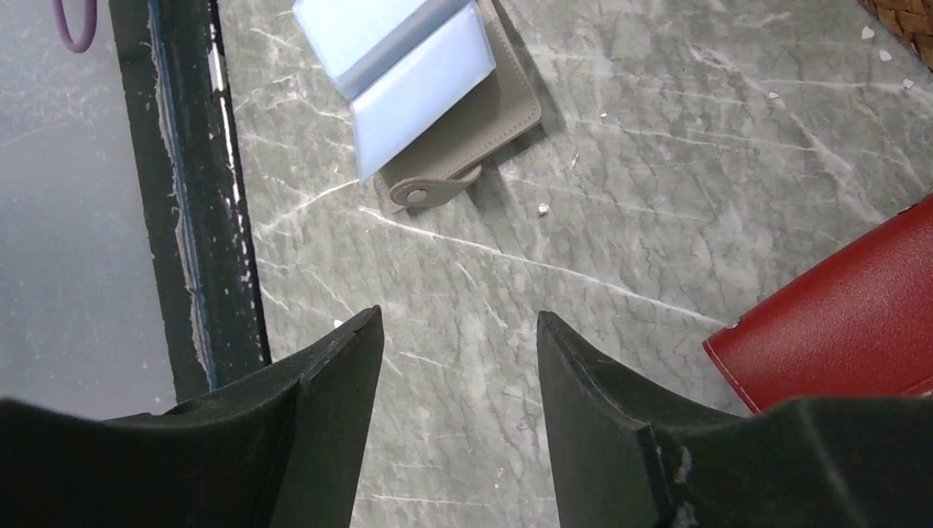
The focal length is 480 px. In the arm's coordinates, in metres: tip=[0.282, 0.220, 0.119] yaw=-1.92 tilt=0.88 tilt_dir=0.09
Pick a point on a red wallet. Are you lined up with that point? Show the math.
Red wallet: pixel (834, 340)
Where the gripper would land, going straight down: (562, 280)
Offset right in the image ≈ 0.112 m
Offset up in the image ≈ -0.012 m
Image right, in the arm's axes = (cos(yaw), sin(yaw)) = (cos(-1.92), sin(-1.92)) = (-0.342, -0.940)
Image up, in the arm's axes = (-sin(yaw), cos(yaw)) = (0.940, -0.342)
Move = offset right · image right + offset up · image up = 0.112 · (-0.342, -0.940) + (-0.012) · (0.940, -0.342) = (-0.050, -0.101) m
New position = tip + move = (0.282, 0.220) + (-0.050, -0.101) = (0.232, 0.119) m
Distance to move = √((-0.050)² + (-0.101)²) = 0.113 m
Lined up (within 0.02 m)? 0.113 ≥ 0.02, so no
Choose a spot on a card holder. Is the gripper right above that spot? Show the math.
Card holder: pixel (436, 167)
Where the gripper would land, going straight down: (562, 280)
Offset right in the image ≈ -0.066 m
Offset up in the image ≈ 0.059 m
Image right, in the arm's axes = (cos(yaw), sin(yaw)) = (cos(-1.92), sin(-1.92)) = (-0.342, -0.940)
Image up, in the arm's axes = (-sin(yaw), cos(yaw)) = (0.940, -0.342)
Move = offset right · image right + offset up · image up = -0.066 · (-0.342, -0.940) + 0.059 · (0.940, -0.342) = (0.078, 0.042) m
New position = tip + move = (0.282, 0.220) + (0.078, 0.042) = (0.360, 0.262) m
Distance to move = √(0.078² + 0.042²) = 0.089 m
Lined up (within 0.02 m)? 0.089 ≥ 0.02, so no
